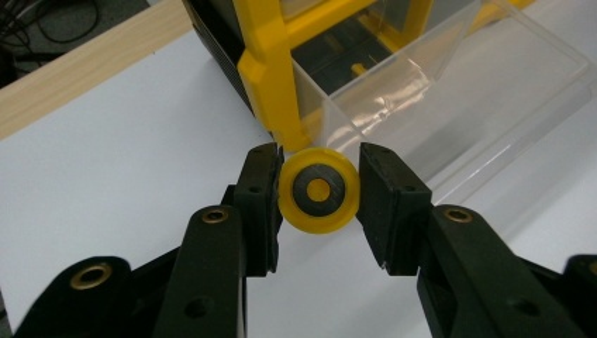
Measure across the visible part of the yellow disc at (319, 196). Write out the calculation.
Physical size ~ 2.6 cm
Endpoints: (319, 148), (319, 233)
Size in pixels = 233 - 148 = 85 px
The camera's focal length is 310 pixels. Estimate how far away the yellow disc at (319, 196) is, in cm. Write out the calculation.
Distance from the camera = focal length * physical size / size in pixels = 310 * 2.6 / 85 = 9.5 cm
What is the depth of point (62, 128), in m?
0.29
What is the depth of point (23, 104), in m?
0.33
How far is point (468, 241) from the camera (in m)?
0.06
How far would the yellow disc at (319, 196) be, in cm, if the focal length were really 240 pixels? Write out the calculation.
Distance from the camera = focal length * physical size / size in pixels = 240 * 2.6 / 85 = 7.3 cm
